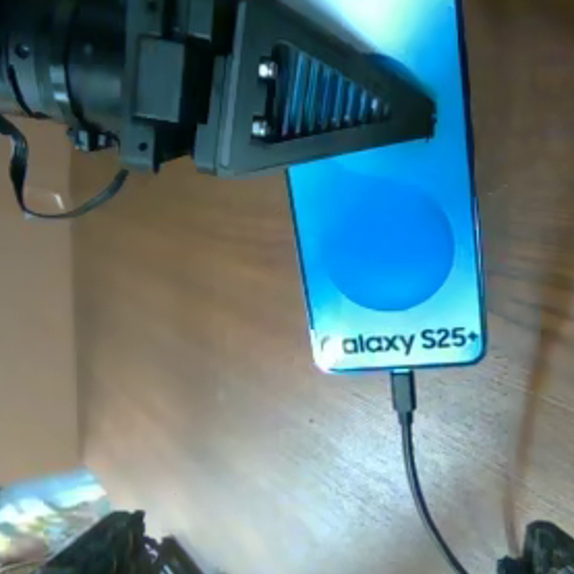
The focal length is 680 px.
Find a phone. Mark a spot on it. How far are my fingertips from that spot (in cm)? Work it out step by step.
Where the fingertips would meet: pixel (334, 549), depth ≈ 9.5 cm
Phone: pixel (386, 218), depth ≈ 26.9 cm
Forward = object depth − fingertip depth = 26.9 − 9.5 = 17.4 cm
Right of the fingertips ≈ 2.0 cm
Down from the fingertips ≈ -6.8 cm
Distance = √(forward² + right² + down²) = √(17.4² + 2.0² + (-6.8)²) = 18.8 cm
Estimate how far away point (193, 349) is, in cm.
60.1
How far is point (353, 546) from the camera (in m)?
0.415
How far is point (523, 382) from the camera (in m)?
0.297
